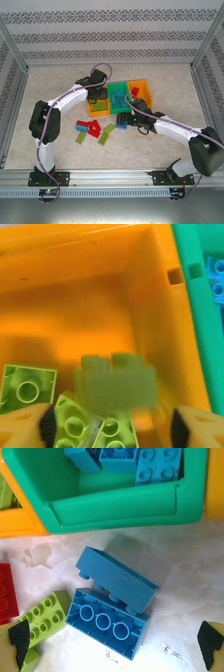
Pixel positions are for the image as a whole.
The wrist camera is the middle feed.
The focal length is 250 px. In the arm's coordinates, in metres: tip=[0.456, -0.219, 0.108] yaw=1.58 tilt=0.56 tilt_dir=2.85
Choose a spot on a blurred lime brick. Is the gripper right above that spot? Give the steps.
Blurred lime brick: pixel (115, 384)
Spot straight below the gripper: (102, 400)
Offset right in the image ≈ 0.006 m
Offset up in the image ≈ 0.008 m
Image right, in the arm's axes = (cos(yaw), sin(yaw)) = (cos(1.58), sin(1.58)) = (-0.009, 1.000)
Image up, in the arm's axes = (-sin(yaw), cos(yaw)) = (-1.000, -0.009)
Move = offset right * image right + offset up * image up = 0.006 * (-0.009, 1.000) + 0.008 * (-1.000, -0.009) = (-0.008, 0.006) m
Goal = tip + move = (0.456, -0.219) + (-0.008, 0.006) = (0.448, -0.213) m
Distance to move = sqrt((-0.008)^2 + 0.006^2) = 0.010 m
Lined up (within 0.02 m)? 0.010 < 0.02, so yes
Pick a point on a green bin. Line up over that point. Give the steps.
Green bin: pixel (192, 233)
Spot straight below the gripper: (102, 400)
Offset right in the image ≈ 0.039 m
Offset up in the image ≈ 0.079 m
Image right, in the arm's axes = (cos(yaw), sin(yaw)) = (cos(1.58), sin(1.58)) = (-0.009, 1.000)
Image up, in the arm's axes = (-sin(yaw), cos(yaw)) = (-1.000, -0.009)
Move = offset right * image right + offset up * image up = 0.039 * (-0.009, 1.000) + 0.079 * (-1.000, -0.009) = (-0.079, 0.038) m
Goal = tip + move = (0.456, -0.219) + (-0.079, 0.038) = (0.377, -0.181) m
Distance to move = sqrt((-0.079)^2 + 0.038^2) = 0.088 m
Lined up already (within 0.02 m)? 0.088 >= 0.02, so no
